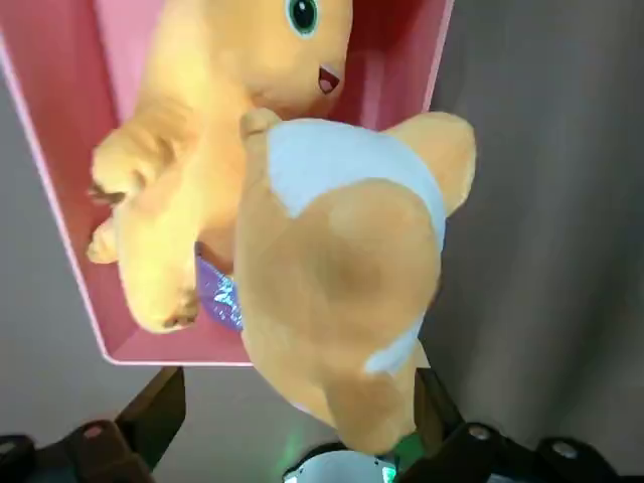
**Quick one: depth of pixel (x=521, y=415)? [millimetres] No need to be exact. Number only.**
601

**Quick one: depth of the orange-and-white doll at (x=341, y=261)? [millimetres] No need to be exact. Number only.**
147

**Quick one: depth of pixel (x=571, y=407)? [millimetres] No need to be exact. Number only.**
597

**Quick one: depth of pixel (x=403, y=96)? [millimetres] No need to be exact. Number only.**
274

